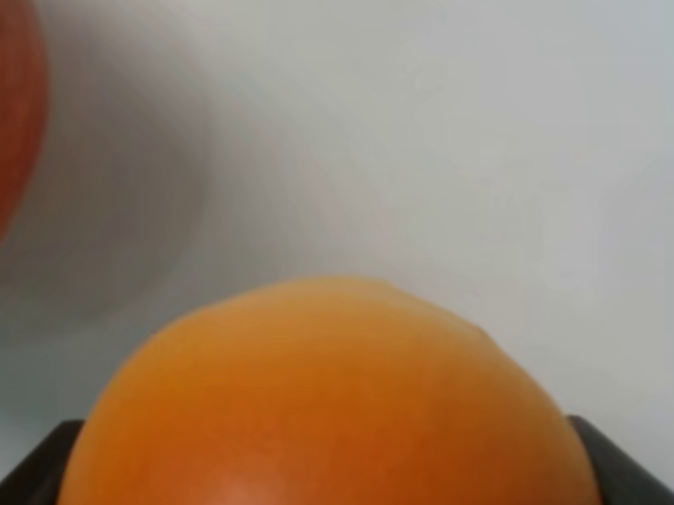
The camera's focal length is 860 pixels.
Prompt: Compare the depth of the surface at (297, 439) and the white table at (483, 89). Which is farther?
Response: white table at (483, 89)

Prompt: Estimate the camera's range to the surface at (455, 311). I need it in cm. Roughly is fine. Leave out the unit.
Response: 17

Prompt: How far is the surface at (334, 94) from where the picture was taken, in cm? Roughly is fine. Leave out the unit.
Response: 16

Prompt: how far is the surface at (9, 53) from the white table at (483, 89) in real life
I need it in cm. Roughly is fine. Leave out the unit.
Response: 8

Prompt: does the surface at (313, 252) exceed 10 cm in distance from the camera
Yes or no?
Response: Yes.

